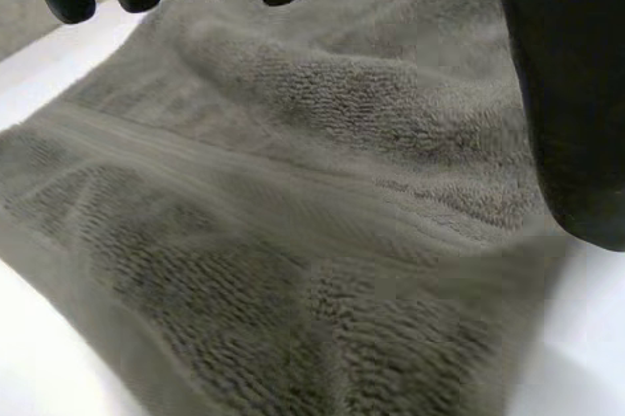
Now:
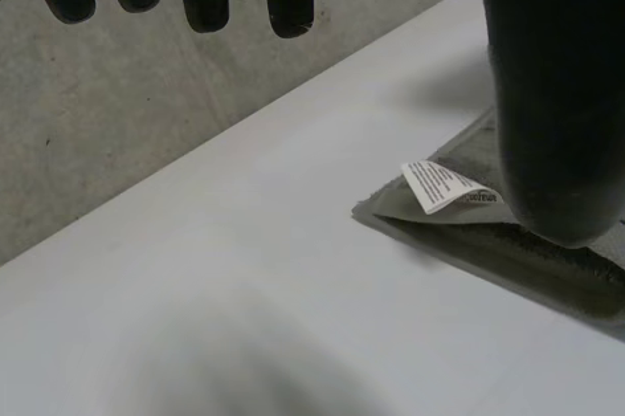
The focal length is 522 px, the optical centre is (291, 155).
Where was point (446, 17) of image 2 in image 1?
out of view
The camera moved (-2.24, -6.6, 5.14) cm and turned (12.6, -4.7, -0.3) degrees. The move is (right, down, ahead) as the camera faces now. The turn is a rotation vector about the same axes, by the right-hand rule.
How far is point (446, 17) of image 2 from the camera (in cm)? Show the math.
Match in image 1: out of view, so can't triangulate
Depth by eye ≈ 80.1 cm
